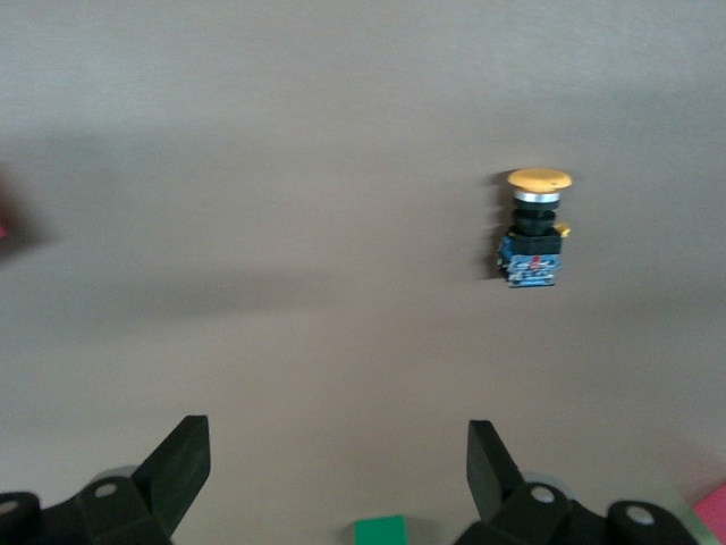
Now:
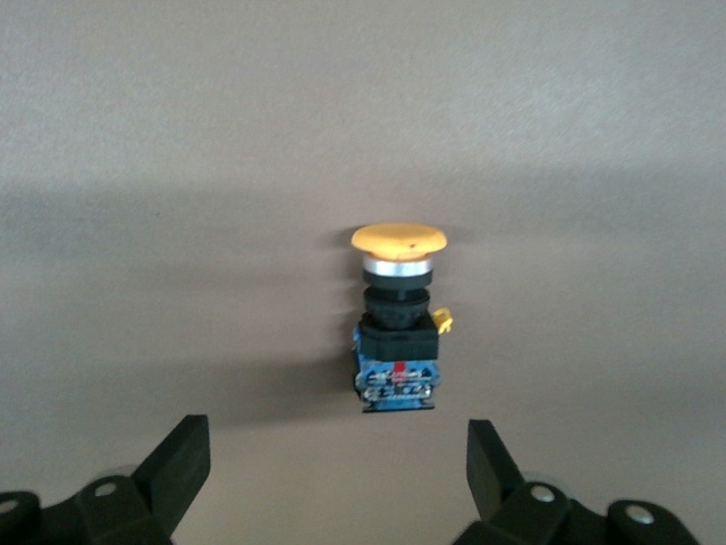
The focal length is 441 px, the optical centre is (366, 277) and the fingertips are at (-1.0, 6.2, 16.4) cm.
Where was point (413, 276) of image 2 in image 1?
[548, 202]
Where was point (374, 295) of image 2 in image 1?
[521, 214]
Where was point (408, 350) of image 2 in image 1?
[542, 248]
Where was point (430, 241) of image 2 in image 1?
[561, 180]
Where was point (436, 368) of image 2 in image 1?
[558, 259]
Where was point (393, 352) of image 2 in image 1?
[532, 249]
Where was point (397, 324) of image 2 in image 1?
[535, 232]
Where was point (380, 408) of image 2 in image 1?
[521, 284]
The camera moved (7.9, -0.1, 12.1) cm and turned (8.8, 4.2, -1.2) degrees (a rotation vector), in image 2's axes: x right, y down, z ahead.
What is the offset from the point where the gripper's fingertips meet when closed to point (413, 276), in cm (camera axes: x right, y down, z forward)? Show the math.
Match in image 1: (548, 202)
Lens distortion: small
Without the rotation = (548, 202) rotated by (-8.8, -4.2, 1.2) degrees = (510, 275)
Disparity in x = 510 − 413 = 97 px
Pixels from centre = 510 − 366 = 144 px
Depth = (focal length × move right − pixels from centre × move ahead) / disparity = (441 × 7.9 − 144 × 12.1) / 97 = (3483.9 − 1742.4) / 97 = 1741.5 / 97 = 18.0 cm
Right of the camera = (x − centre x) × depth / focal length = (413 − 366) × 18.0 / 441 = 1.9 cm
Down from the camera = (y − centre y) × depth / focal length = (276 − 277) × 18.0 / 441 = 0.0 cm
Offset = (right, down, depth) − fingertips = (1.9, 0.0, 18.0) − (-1.0, 6.2, 16.4) = (2.9, -6.2, 1.6) cm
Between the fingers? no
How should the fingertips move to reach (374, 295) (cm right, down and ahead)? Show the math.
Match in image 1: (521, 214)
Lens distortion: small
Without the rotation = (521, 214) rotated by (-8.8, -4.2, 1.2) degrees = (485, 286)
Disparity in x = 485 − 374 = 111 px
Pixels from centre = 485 − 366 = 119 px
Depth = (focal length × move right − pixels from centre × move ahead) / disparity = (441 × 7.9 − 119 × 12.1) / 111 = (3483.9 − 1439.9) / 111 = 2044 / 111 = 18.4 cm
Right of the camera = (x − centre x) × depth / focal length = (374 − 366) × 18.4 / 441 = 0.3 cm
Down from the camera = (y − centre y) × depth / focal length = (295 − 277) × 18.4 / 441 = 0.8 cm
Offset = (right, down, depth) − fingertips = (0.3, 0.8, 18.4) − (-1.0, 6.2, 16.4) = (1.3, -5.4, 2.0) cm
Between the fingers? no
